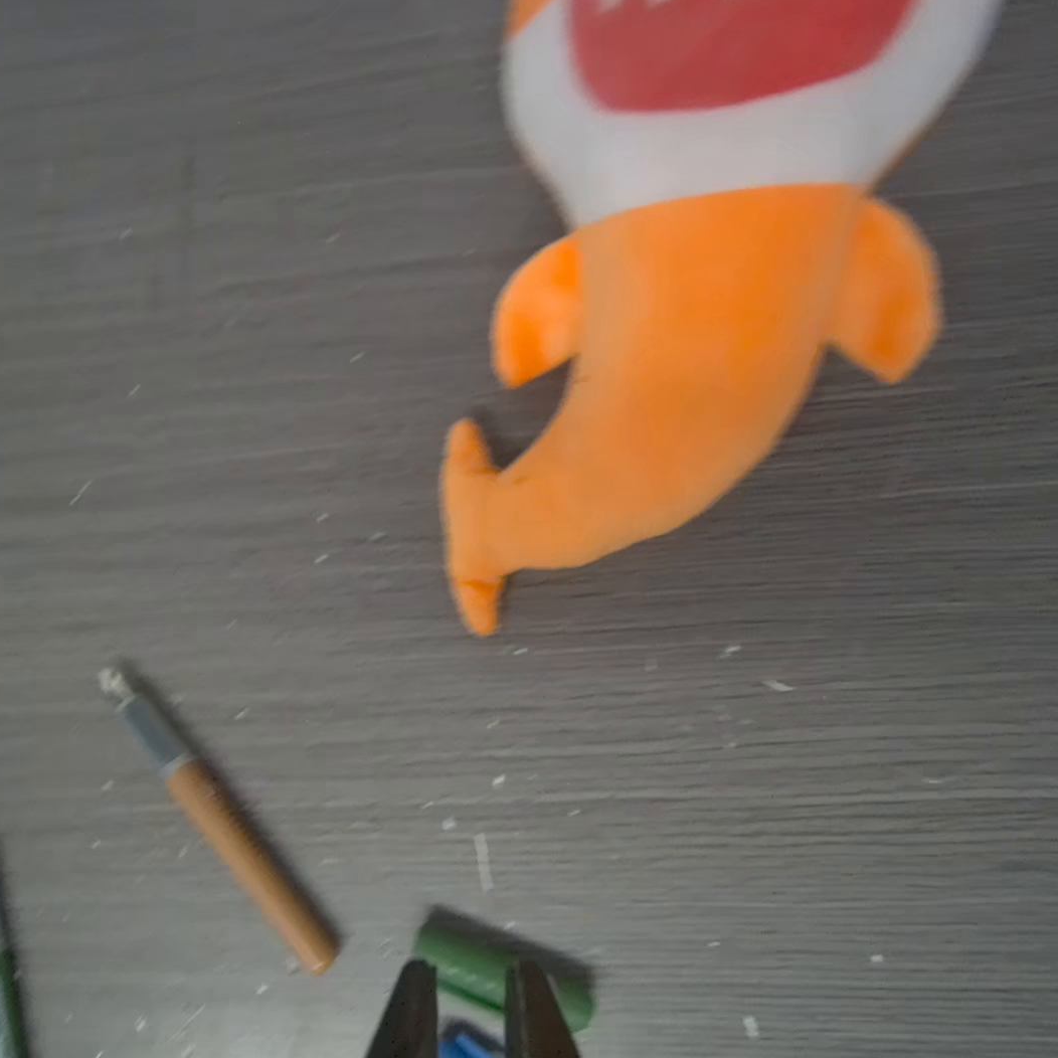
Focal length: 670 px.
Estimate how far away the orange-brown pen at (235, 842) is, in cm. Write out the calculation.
Actual size ≈ 12.7 cm
Edges: (104, 670), (329, 966)
Size in pixels = √((329 − 104)² + (966 − 670)²) = 372 px
Depth = focal length × actual size ÷ size in pixels = 670 × 12.7 ÷ 372 = 22.9 cm
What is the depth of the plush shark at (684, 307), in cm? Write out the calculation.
Actual size ≈ 12.4 cm
Edges: (509, 282), (932, 343)
Size in pixels = √((932 − 509)² + (343 − 282)²) = 427 px
Depth = focal length × actual size ÷ size in pixels = 670 × 12.4 ÷ 427 = 19.5 cm
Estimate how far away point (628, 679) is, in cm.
22.6
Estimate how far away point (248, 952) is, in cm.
23.1
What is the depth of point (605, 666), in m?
0.227
